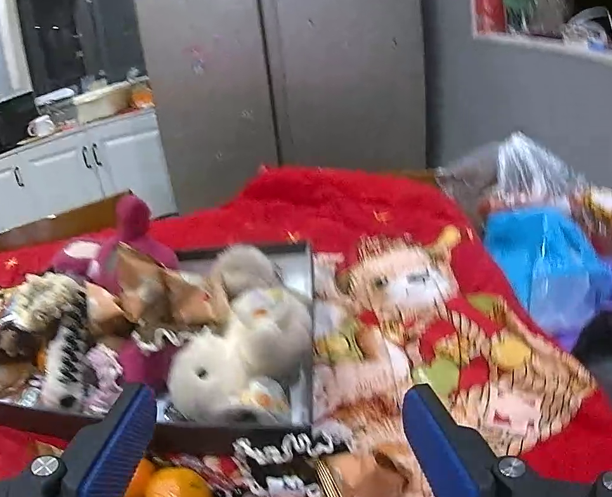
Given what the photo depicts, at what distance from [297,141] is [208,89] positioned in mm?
333

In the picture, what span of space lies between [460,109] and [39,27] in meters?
2.276

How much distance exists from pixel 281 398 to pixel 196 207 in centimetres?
120.1

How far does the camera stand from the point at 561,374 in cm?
23.2

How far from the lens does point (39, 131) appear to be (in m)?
1.574

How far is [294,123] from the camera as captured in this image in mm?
1217

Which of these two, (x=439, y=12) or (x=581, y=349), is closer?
(x=581, y=349)

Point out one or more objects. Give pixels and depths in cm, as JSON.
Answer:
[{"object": "black-and-white scrunchie", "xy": [286, 460], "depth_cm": 19.0}, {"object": "white plush", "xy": [235, 355], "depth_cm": 23.1}, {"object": "blue bag", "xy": [546, 260], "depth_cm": 28.0}, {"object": "brown packet", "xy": [362, 489], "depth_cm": 16.9}, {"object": "tray", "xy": [64, 420], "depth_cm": 21.5}]

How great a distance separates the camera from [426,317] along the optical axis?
1.016 feet

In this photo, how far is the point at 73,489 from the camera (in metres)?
0.058

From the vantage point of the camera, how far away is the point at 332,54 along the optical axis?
110.9cm

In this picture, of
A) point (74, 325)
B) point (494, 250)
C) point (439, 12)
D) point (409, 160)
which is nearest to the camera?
point (74, 325)

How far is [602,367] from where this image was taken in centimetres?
22.4

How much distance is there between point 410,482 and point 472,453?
152 mm

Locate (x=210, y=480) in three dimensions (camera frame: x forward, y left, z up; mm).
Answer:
(208, 59, -145)

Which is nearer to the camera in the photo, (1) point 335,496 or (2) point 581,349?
(1) point 335,496

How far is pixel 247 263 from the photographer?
0.311 metres

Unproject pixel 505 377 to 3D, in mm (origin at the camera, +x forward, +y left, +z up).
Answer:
(252, -150, -92)
